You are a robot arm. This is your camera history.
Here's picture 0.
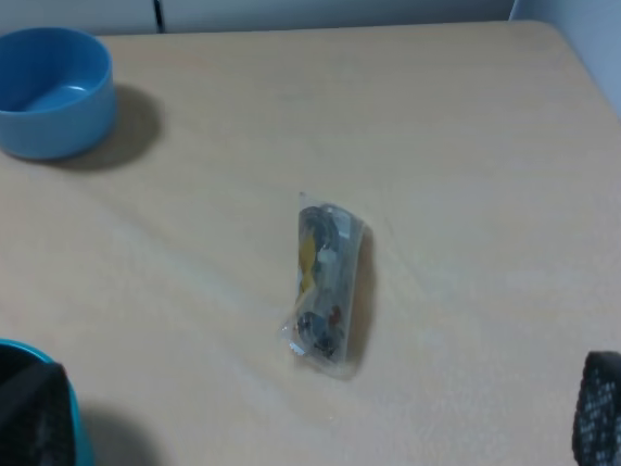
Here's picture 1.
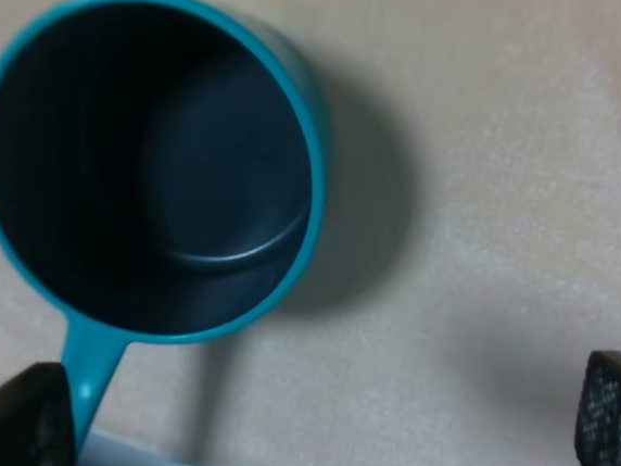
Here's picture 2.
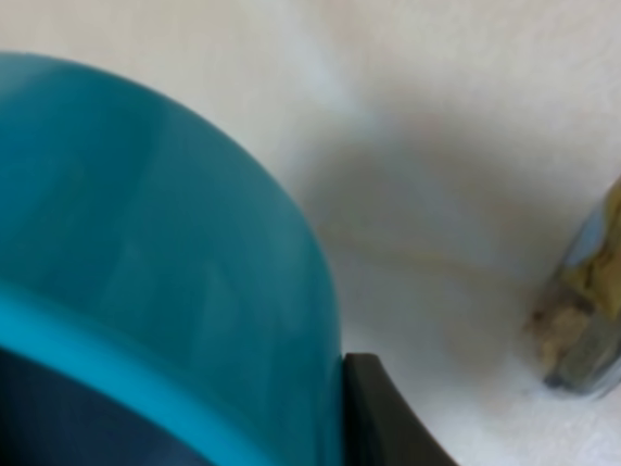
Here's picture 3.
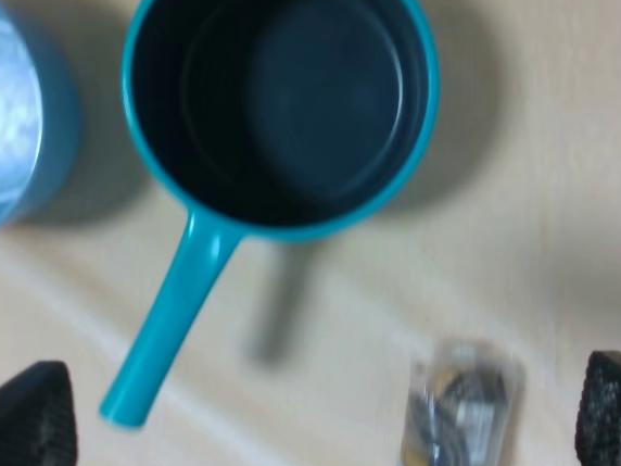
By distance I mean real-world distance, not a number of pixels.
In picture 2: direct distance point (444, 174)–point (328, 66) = 5.8 centimeters
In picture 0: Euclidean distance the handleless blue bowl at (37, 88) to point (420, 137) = 33.6 centimeters
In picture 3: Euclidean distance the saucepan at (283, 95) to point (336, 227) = 8.3 centimeters
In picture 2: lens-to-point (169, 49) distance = 23.2 centimeters
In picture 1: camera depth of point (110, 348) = 22.5 centimeters
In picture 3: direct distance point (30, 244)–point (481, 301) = 21.2 centimeters
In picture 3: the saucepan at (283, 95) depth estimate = 29.5 centimeters
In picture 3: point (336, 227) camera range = 24.2 centimeters
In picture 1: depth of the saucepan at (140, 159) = 26.9 centimeters
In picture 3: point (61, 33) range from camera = 29.4 centimeters
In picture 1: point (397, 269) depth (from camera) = 26.9 centimeters
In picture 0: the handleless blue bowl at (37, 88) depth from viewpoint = 57.7 centimeters
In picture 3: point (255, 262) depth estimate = 30.9 centimeters
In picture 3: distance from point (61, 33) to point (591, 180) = 24.4 centimeters
